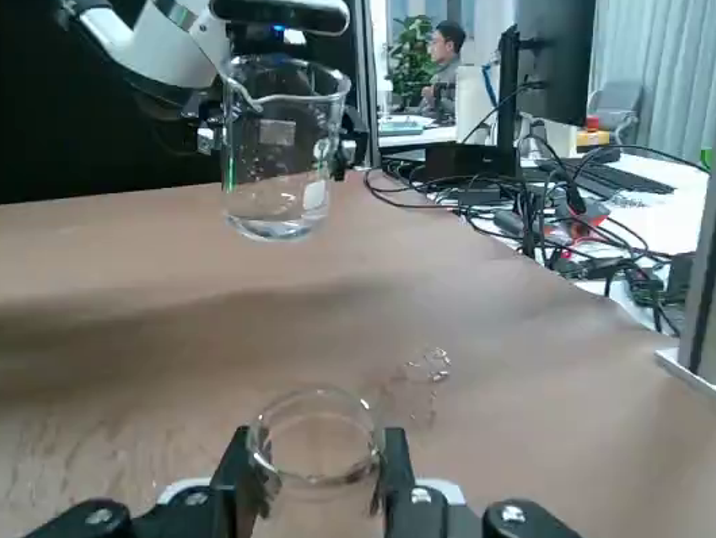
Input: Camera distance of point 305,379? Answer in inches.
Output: I'd say 18.1 in.
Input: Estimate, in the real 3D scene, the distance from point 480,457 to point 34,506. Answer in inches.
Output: Just about 11.6 in.
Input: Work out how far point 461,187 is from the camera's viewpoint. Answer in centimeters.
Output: Roughly 109.6 cm.
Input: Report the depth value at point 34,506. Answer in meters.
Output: I'd say 0.332 m.
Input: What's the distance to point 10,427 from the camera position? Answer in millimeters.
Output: Approximately 412 mm.
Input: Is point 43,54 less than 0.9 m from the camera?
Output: nope
